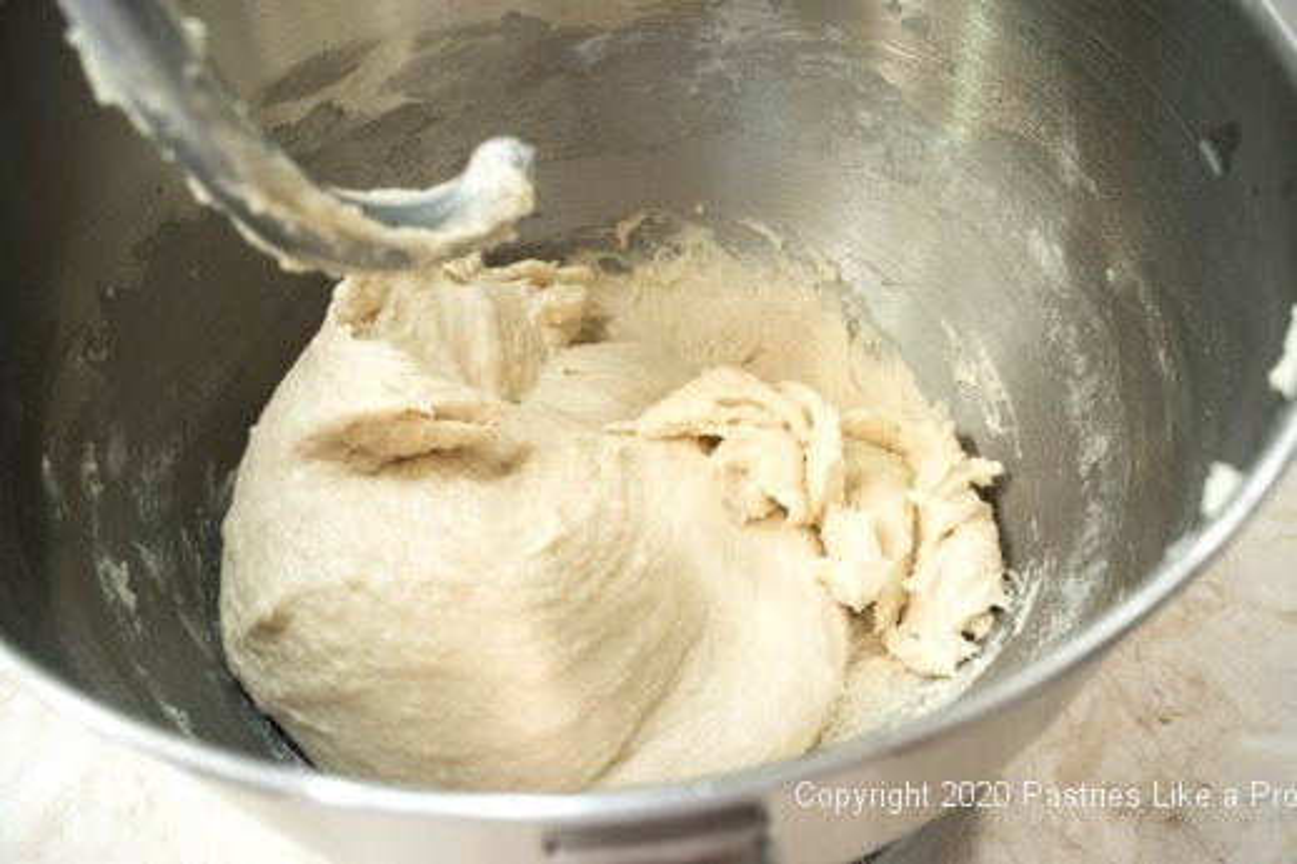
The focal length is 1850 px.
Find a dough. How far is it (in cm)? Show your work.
Location: (597, 524)
Endpoints: (229, 547), (980, 502)
Span in pixels = sqrt((980 - 229)**2 + (547 - 502)**2) = 752 px
Real span ~ 14.5 cm
Distance from the camera = focal length * real span / span in pixels = 1850 * 14.5 / 752 = 35.7 cm
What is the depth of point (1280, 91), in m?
0.302
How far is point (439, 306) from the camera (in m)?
0.381
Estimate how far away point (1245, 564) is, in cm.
37.9
